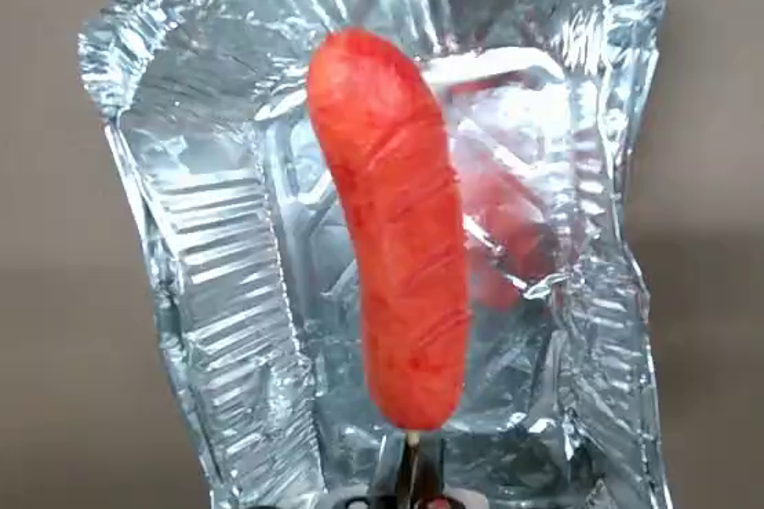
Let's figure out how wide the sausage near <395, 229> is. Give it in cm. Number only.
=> 2.4
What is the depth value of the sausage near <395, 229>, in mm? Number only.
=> 109
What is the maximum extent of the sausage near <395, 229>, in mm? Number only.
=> 87
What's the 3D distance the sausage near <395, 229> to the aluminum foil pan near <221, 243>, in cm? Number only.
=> 9.1
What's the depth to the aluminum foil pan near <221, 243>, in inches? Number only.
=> 6.9
